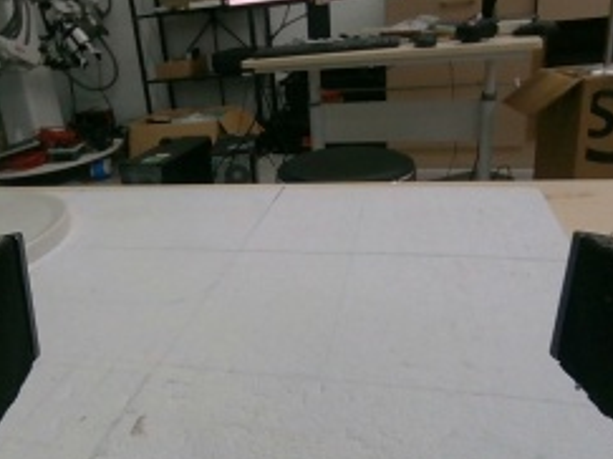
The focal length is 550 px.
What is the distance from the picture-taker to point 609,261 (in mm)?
79

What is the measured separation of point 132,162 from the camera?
1.754m

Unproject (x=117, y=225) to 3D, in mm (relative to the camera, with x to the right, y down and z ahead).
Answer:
(-148, -3, 413)

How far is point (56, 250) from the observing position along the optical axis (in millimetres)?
374

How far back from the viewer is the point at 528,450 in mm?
193

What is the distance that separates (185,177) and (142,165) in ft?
0.499

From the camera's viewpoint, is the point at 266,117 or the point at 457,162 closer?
the point at 457,162

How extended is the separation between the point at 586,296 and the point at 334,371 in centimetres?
16.3

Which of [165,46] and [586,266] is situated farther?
[165,46]

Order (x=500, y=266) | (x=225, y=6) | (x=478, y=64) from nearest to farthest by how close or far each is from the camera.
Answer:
(x=500, y=266) < (x=225, y=6) < (x=478, y=64)

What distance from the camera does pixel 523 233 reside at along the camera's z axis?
14.09 inches

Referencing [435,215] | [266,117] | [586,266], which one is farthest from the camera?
[266,117]

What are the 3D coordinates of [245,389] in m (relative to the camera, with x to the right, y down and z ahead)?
(-0.026, 0.066, 0.226)

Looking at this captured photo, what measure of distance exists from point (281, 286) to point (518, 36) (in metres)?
1.476

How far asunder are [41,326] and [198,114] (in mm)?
2672

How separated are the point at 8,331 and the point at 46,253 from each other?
1.058ft

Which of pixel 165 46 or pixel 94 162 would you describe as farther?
pixel 165 46

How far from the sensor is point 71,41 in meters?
2.789

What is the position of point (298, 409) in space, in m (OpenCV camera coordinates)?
(-0.004, 0.070, 0.213)

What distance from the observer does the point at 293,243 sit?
1.190 ft

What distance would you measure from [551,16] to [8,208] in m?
2.379

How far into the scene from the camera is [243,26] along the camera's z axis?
3269mm

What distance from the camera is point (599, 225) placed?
408 mm
